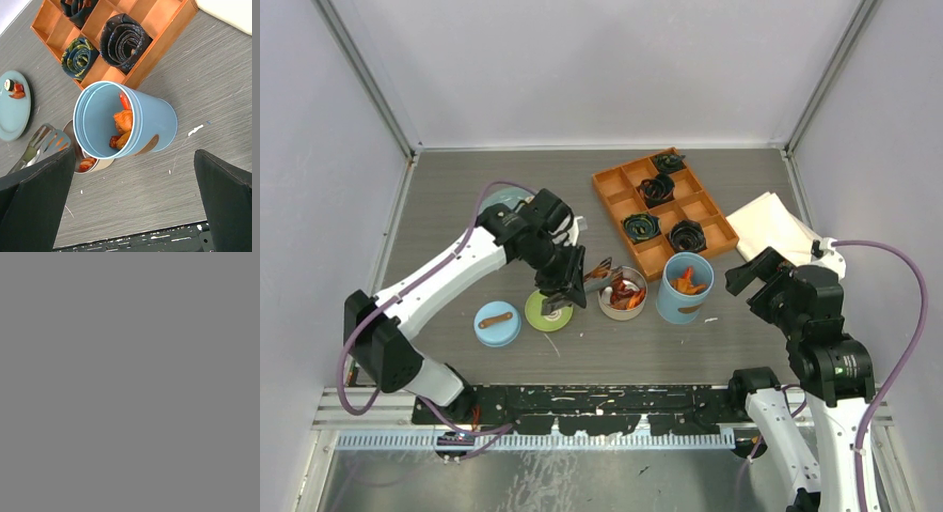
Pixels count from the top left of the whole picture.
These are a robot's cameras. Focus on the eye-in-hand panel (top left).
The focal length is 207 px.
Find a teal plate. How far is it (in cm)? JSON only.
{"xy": [6, 112], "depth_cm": 65.4}
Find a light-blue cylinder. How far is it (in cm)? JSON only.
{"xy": [150, 123], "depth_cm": 28.2}
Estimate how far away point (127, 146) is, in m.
0.256
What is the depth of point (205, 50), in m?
0.359
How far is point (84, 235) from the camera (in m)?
0.489
